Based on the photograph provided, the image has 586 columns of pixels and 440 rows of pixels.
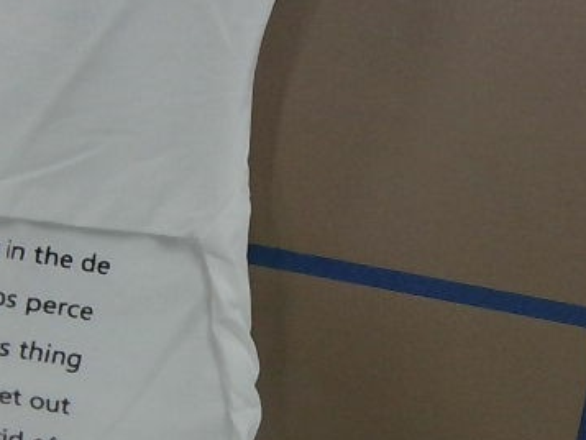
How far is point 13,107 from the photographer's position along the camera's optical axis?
37.1 cm

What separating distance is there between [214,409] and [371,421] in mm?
76

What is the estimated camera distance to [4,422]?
37.3 centimetres

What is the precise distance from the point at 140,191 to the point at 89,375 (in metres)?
0.091

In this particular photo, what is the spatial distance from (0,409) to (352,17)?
249 millimetres

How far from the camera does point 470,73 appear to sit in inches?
13.97

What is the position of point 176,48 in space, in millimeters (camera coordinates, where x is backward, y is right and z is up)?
(-364, -54, 80)

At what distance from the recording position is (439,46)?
0.356 metres

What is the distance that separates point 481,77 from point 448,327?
0.120 m

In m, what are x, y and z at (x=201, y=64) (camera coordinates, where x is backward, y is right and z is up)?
(-0.363, -0.042, 0.072)

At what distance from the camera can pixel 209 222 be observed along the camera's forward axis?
1.186 feet

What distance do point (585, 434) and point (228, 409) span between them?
0.172 m

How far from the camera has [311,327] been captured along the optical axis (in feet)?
1.191

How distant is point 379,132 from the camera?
1.178 ft

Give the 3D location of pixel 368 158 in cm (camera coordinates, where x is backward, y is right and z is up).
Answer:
(-36.0, 3.6, 2.9)

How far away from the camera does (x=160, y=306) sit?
367 mm

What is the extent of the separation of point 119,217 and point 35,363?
8.0 cm

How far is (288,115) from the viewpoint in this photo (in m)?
0.363
